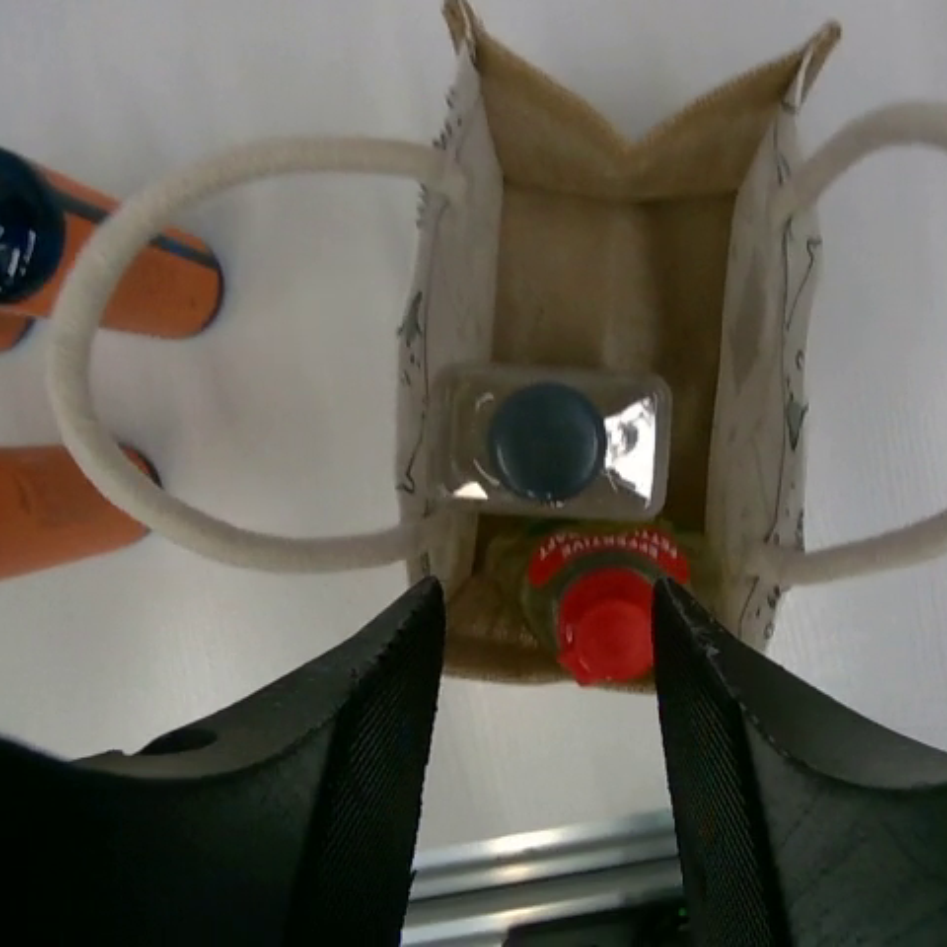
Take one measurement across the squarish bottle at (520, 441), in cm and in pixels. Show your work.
True size ~ 7.4 cm
Endpoints: (431, 439), (668, 445)
Size in the image = sqrt((668 - 431)**2 + (445 - 439)**2) = 237 px
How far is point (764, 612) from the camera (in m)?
0.252
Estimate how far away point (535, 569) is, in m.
0.247
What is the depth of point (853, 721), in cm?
8.2
